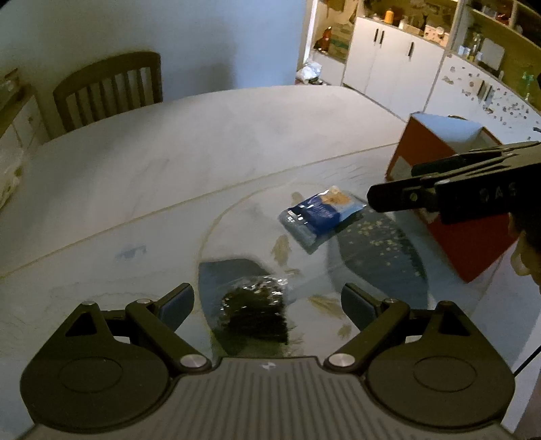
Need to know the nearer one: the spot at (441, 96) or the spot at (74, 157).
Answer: The spot at (74, 157)
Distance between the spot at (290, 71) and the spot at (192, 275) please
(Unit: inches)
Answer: About 52.5 inches
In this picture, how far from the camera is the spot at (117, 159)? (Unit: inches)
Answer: About 12.8 inches
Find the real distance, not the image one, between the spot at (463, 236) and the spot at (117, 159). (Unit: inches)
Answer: About 19.2 inches
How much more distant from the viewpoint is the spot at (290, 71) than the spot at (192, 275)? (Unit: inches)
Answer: About 38.2 inches
